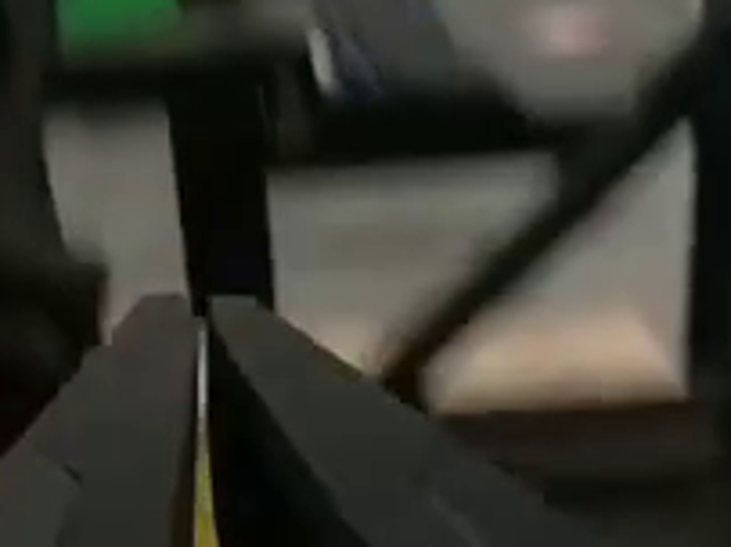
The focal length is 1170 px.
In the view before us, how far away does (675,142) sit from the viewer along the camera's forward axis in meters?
0.558

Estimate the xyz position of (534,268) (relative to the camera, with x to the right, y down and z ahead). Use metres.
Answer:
(0.076, -0.004, 0.587)

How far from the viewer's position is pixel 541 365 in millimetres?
658

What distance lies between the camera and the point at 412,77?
0.929 meters

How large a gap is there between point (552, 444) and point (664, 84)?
0.179m

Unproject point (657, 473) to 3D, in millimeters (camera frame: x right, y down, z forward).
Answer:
(130, 90, 599)

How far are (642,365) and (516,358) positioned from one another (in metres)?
0.062

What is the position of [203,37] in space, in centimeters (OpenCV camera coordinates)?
(-12.3, -17.9, 87.9)

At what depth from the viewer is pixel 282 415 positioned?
0.081 m

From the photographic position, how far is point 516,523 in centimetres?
7.0

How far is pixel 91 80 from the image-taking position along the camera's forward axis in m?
0.872

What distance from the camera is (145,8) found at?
0.928 meters

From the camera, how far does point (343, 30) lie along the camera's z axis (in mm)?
1043

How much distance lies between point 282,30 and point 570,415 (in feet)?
1.339

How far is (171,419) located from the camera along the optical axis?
7.8 cm

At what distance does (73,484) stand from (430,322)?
1.763 ft
